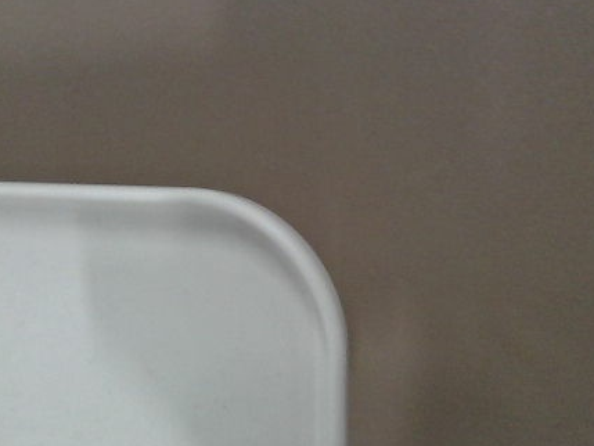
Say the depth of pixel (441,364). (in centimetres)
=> Maybe 21.3 centimetres.
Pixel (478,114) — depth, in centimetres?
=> Depth: 19.9 centimetres.
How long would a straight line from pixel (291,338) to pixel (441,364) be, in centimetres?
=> Straight line: 5.0 centimetres.
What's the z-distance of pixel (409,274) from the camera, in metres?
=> Depth: 0.213 metres.
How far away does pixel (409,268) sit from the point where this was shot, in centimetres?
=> 21.3 centimetres.
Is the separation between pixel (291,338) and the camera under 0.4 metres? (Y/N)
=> Y
